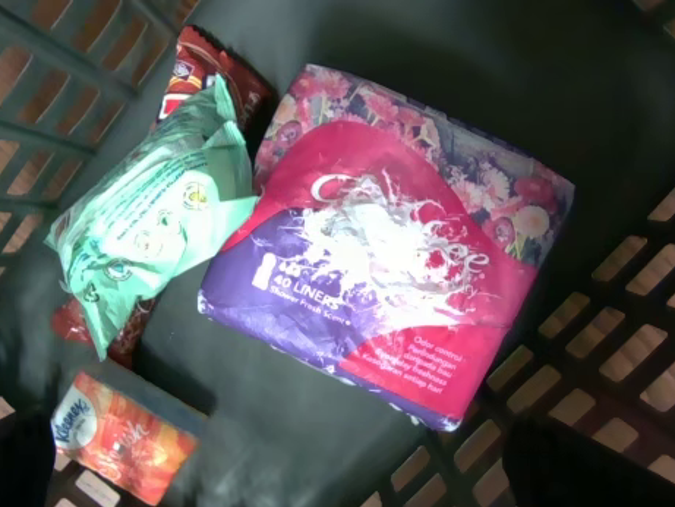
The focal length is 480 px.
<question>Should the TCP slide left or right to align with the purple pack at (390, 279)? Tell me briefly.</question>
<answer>right</answer>
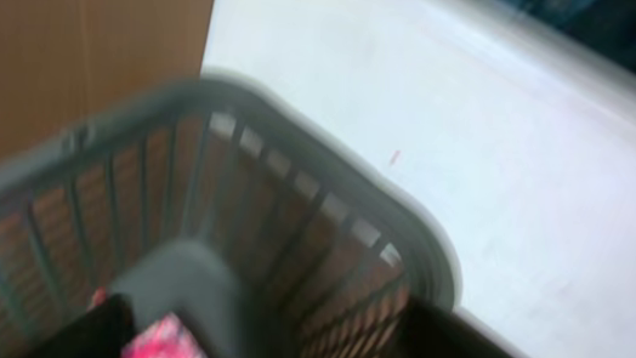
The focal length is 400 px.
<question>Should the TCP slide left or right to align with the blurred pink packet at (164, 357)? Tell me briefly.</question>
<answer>left</answer>
